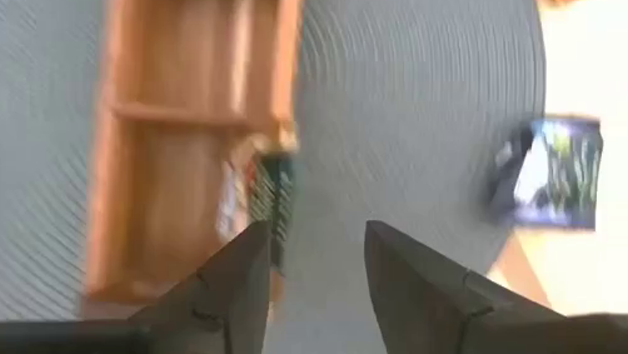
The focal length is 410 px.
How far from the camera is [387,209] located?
0.22 meters

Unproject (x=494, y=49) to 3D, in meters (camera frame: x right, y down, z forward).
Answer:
(0.100, -0.071, 0.231)

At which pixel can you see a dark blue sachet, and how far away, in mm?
(548, 173), 222 mm

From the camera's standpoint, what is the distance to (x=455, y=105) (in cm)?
22.8

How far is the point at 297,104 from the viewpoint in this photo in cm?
21.7

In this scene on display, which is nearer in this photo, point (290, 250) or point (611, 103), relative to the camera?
point (290, 250)

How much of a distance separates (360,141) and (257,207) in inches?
3.75

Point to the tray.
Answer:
(199, 129)

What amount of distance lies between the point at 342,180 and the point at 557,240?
12.7cm

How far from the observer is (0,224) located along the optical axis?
199mm

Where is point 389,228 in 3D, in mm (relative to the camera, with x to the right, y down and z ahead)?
(19, 13, 104)

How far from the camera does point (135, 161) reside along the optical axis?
184 mm

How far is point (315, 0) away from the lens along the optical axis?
218mm

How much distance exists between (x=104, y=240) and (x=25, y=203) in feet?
0.25

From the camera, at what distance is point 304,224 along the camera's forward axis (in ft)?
0.72

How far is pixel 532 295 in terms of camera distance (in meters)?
0.24

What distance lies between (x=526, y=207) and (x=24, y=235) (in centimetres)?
26.1

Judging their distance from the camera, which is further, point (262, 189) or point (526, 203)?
point (526, 203)

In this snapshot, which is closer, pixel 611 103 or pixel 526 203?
pixel 526 203
